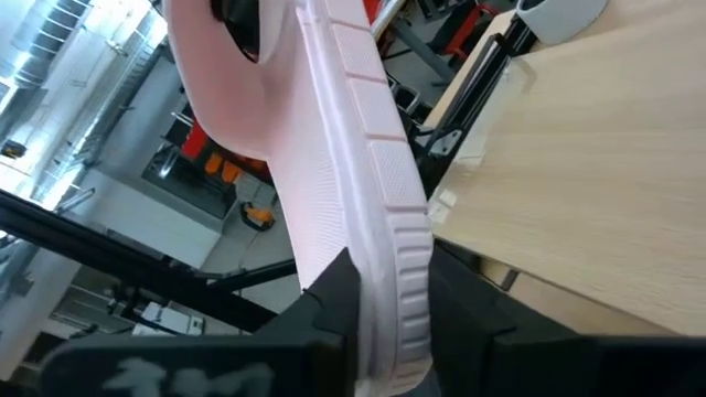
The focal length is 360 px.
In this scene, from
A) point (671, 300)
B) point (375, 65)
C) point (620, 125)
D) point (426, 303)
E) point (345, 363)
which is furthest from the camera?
point (620, 125)

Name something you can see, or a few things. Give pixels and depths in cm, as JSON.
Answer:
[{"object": "sole", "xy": [381, 254], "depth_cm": 9.1}]

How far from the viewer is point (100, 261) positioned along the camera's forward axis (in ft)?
1.54

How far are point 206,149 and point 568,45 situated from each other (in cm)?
239.3

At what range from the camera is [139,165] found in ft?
14.72

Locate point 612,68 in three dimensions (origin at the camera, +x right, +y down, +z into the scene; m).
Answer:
(0.179, -0.091, 0.243)

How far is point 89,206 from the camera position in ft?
14.98

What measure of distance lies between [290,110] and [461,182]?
17.7cm

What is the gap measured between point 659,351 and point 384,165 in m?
0.08

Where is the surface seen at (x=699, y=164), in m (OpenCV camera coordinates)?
(0.167, -0.017, 0.170)

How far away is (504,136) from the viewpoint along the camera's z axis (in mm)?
301

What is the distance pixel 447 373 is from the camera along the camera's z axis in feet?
0.26

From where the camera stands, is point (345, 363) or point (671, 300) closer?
point (345, 363)

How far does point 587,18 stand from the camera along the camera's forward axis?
50.5 centimetres

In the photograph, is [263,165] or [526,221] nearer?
[526,221]

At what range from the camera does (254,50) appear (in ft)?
0.73

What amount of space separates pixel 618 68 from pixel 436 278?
249 mm

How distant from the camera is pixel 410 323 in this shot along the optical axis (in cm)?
8.7
